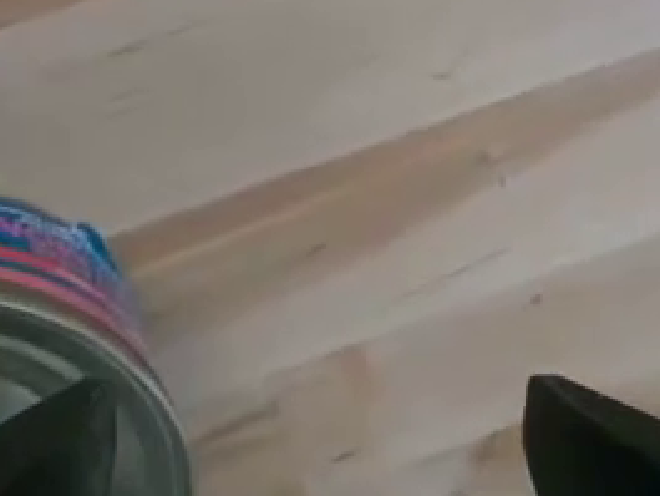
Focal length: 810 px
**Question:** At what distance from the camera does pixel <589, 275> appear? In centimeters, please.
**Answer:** 19.6 centimeters.

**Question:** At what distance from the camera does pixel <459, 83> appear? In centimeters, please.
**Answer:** 16.1 centimeters.

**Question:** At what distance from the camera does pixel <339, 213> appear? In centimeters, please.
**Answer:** 16.8 centimeters.

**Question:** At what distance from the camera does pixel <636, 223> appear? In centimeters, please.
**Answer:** 19.2 centimeters.

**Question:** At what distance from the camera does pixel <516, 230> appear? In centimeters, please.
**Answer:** 18.3 centimeters.

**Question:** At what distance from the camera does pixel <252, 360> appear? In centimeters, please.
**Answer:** 18.0 centimeters.

